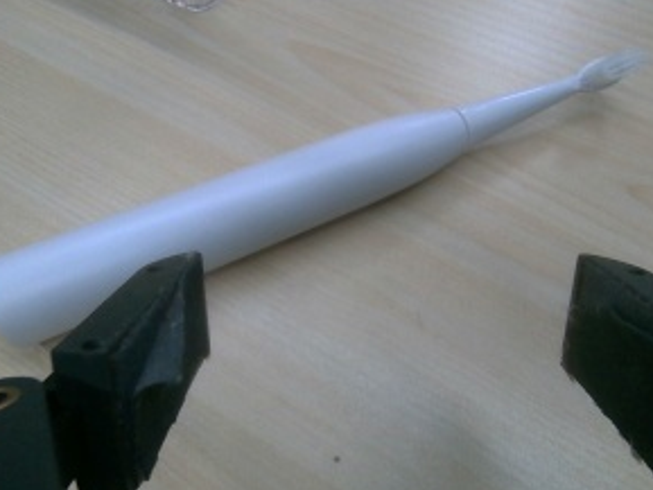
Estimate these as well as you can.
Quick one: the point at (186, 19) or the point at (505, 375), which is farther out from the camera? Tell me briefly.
That would be the point at (186, 19).
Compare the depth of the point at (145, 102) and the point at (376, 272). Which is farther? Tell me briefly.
I think the point at (145, 102).
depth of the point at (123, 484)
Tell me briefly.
Approximately 67 millimetres.
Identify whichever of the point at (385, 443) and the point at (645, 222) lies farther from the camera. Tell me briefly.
It's the point at (645, 222).
